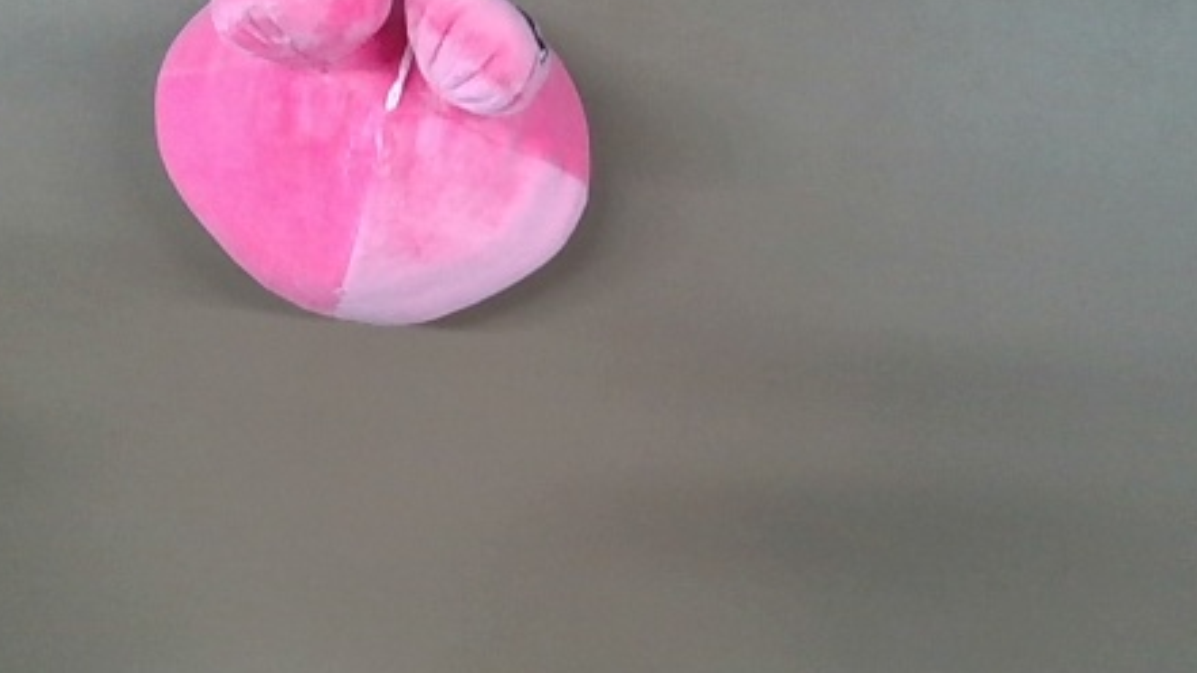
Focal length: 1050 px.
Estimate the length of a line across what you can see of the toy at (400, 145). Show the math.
Actual span ~ 17.7 cm
Edge pixels: (159, 85), (588, 192)
Span in pixels = sqrt((588 - 159)**2 + (192 - 85)**2) = 442 px
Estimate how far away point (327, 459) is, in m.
0.558
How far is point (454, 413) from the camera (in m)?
0.552
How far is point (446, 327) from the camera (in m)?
0.542
